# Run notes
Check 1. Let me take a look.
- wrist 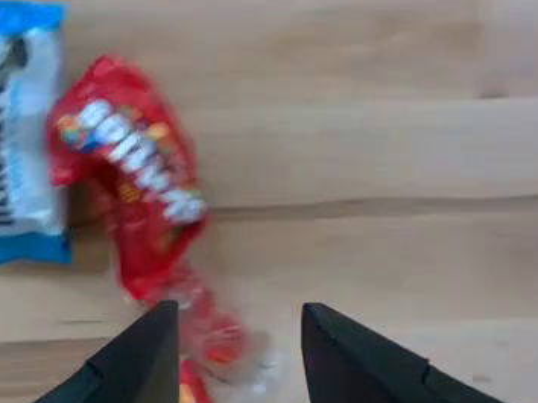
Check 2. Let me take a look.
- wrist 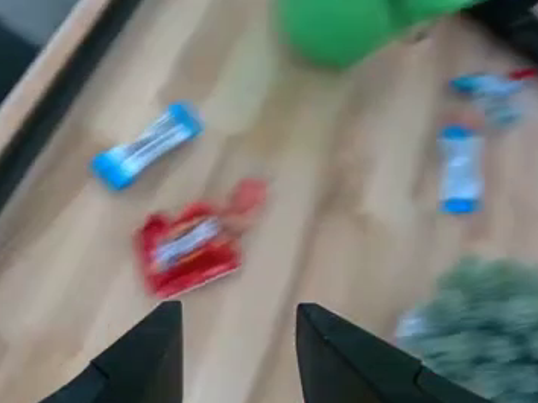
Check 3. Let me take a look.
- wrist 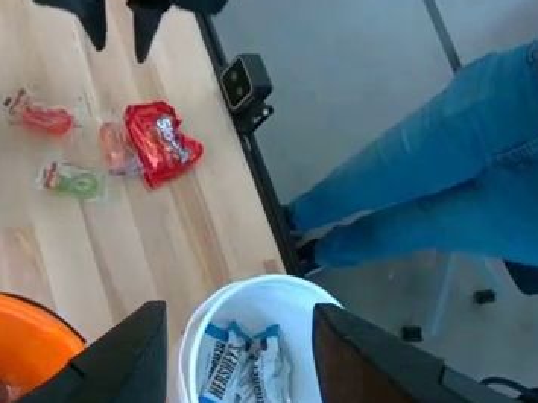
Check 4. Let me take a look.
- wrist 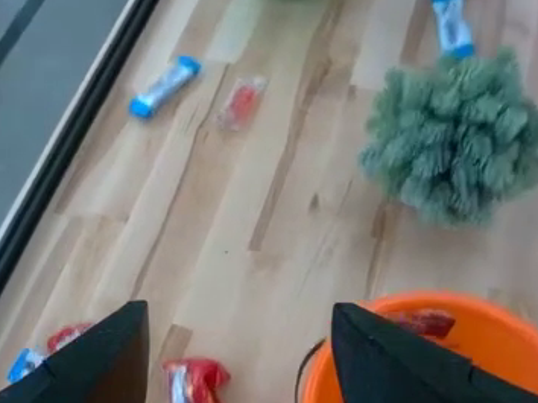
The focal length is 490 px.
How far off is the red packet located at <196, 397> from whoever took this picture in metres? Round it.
I'd estimate 0.42 m.
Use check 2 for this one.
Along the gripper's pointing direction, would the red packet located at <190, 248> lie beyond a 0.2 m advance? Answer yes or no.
Yes.
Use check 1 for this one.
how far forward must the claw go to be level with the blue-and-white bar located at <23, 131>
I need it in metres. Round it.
Approximately 0.07 m.
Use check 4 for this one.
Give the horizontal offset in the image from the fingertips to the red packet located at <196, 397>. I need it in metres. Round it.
0.01 m left.
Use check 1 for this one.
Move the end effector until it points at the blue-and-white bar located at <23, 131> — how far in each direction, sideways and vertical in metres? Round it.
Slide 0.07 m left and 0.03 m up.
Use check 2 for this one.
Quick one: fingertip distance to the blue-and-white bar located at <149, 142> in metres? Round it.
0.30 m away.
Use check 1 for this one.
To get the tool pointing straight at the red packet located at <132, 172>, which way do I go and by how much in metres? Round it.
Correction is 0.03 m left and 0.02 m up.
